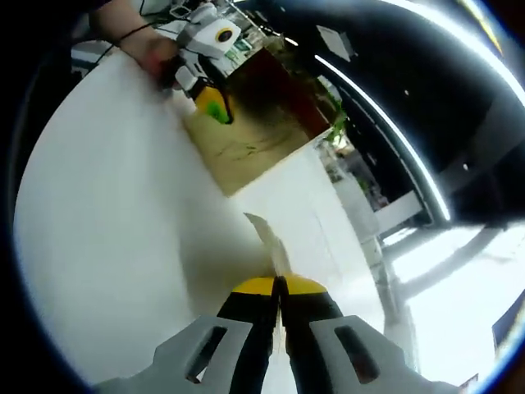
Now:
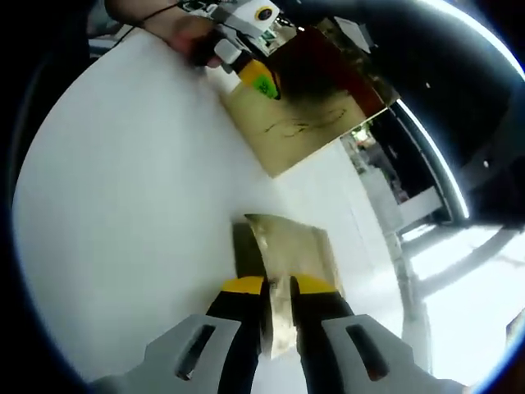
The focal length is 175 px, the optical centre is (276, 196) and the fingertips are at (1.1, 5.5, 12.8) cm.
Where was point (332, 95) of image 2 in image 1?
[282, 116]
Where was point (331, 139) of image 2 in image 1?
[279, 160]
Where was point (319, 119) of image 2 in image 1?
[268, 141]
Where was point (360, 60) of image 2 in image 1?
[310, 80]
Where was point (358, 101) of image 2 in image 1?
[305, 121]
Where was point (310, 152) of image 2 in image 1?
[260, 173]
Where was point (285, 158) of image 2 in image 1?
[237, 179]
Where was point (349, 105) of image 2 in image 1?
[296, 126]
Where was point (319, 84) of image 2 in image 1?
[270, 105]
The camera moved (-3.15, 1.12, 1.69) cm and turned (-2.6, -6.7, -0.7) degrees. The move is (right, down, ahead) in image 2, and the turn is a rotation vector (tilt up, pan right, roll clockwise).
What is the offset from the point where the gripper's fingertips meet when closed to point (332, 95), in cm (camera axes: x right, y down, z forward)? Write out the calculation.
In image 1: (282, 116)
Lens distortion: too large to triangulate
Depth by eye ≈ 14.4 cm
Right of the camera ≈ 5.5 cm
Down from the camera ≈ -9.9 cm
Offset = (right, down, depth) - fingertips = (5.5, -9.9, 14.4) - (1.1, 5.5, 12.8) = (4.4, -15.4, 1.6) cm
Between the fingers? no
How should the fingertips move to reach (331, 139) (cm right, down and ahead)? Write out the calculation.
In image 1: (279, 160)
Lens distortion: too large to triangulate
Depth by eye ≈ 16.3 cm
Right of the camera ≈ 5.5 cm
Down from the camera ≈ -5.7 cm
Offset = (right, down, depth) - fingertips = (5.5, -5.7, 16.3) - (1.1, 5.5, 12.8) = (4.4, -11.2, 3.5) cm
Between the fingers? no
